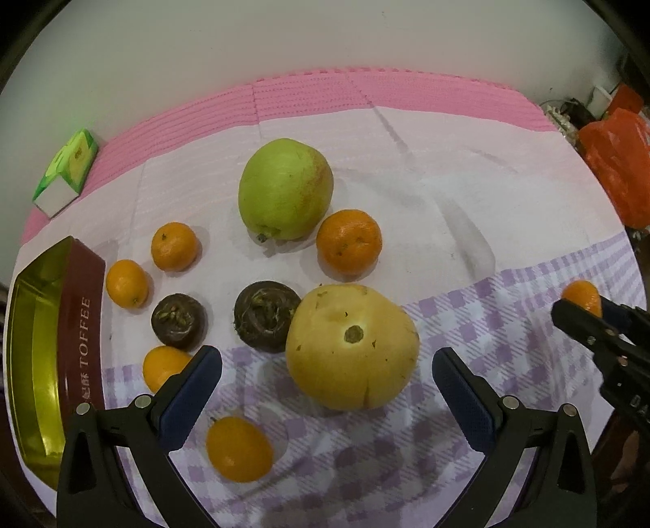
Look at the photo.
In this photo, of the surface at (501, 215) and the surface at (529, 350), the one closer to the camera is the surface at (529, 350).
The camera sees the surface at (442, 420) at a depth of 12.8 cm.
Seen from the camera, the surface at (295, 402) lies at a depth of 13.5 cm.
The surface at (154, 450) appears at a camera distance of 4.2 cm.
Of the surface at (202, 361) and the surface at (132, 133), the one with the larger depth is the surface at (132, 133).
